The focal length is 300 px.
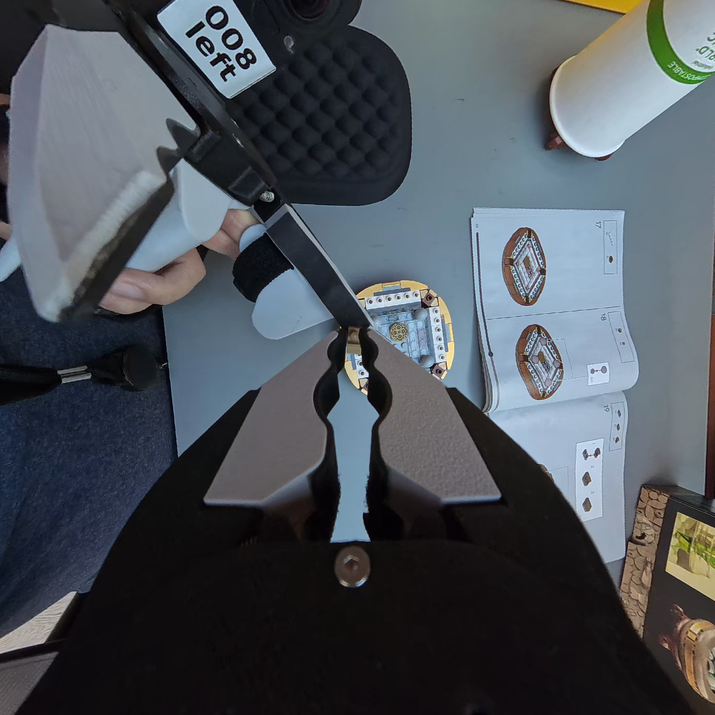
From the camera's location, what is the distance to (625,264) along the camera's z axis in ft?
1.05

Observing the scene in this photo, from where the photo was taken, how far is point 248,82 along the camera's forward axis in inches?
5.83

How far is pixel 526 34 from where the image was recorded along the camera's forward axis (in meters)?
0.28

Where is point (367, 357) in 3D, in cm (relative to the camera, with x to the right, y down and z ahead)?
(0.4, 0.0, 12.3)

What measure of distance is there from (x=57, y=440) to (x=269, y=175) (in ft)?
0.61

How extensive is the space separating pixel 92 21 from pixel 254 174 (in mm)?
68

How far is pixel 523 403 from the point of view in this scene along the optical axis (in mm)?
290

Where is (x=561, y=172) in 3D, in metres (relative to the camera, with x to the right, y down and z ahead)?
(0.201, -0.182, 0.295)

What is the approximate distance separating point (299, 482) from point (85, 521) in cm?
21.9

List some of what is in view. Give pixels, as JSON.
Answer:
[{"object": "tan brick", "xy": [353, 337]}]

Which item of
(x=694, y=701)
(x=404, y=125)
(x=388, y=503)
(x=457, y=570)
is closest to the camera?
(x=457, y=570)

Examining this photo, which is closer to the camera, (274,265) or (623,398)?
(274,265)

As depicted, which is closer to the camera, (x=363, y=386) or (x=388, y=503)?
(x=388, y=503)

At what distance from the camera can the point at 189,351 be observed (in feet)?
0.76

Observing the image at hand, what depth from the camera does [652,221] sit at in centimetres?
32.4

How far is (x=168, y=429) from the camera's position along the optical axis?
0.781ft

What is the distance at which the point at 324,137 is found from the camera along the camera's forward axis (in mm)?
227

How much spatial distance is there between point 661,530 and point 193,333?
50.4 cm
